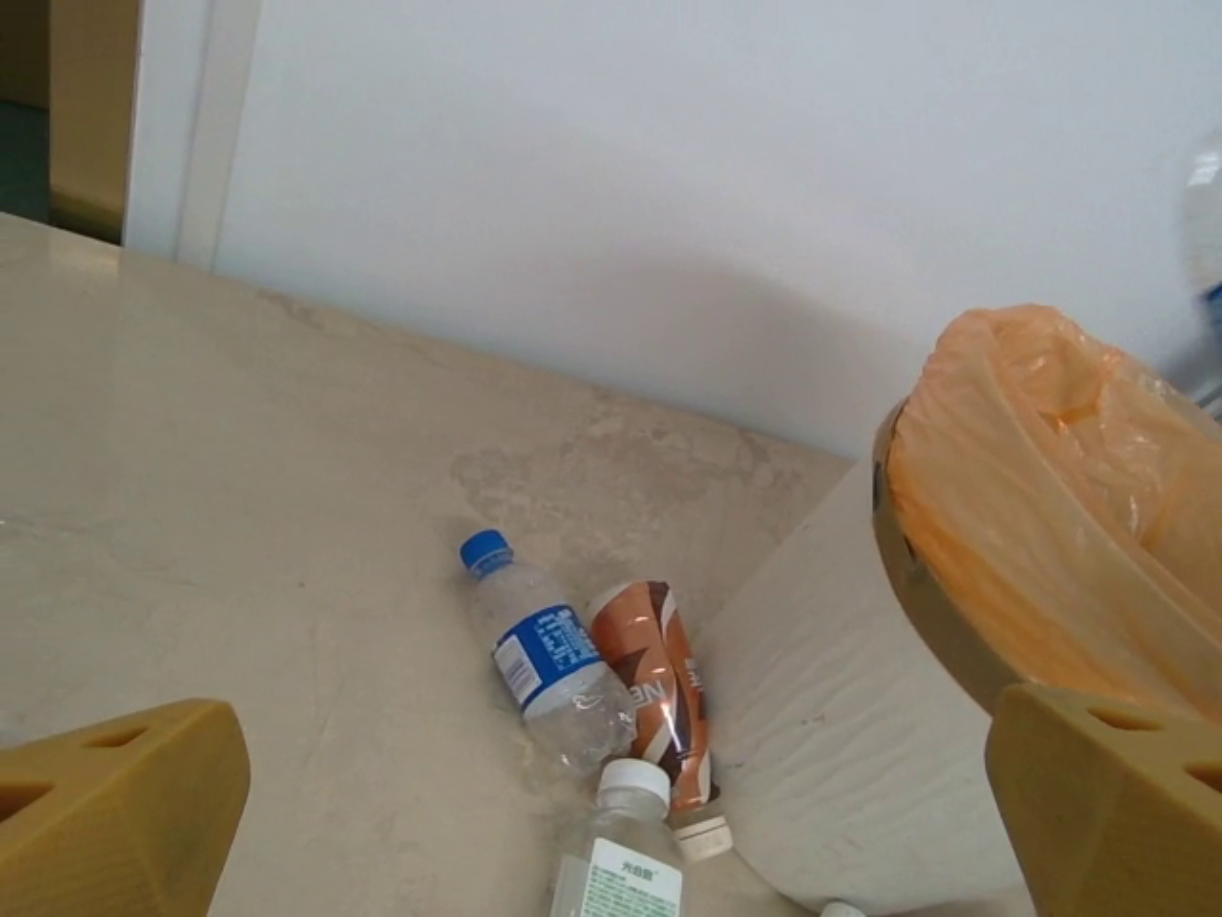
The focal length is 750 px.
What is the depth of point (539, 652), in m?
0.42
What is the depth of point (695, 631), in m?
0.56
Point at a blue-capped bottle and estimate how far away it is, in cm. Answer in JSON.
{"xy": [575, 702], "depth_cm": 41.1}
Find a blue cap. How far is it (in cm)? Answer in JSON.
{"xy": [485, 545], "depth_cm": 47.4}
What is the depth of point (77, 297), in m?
0.49
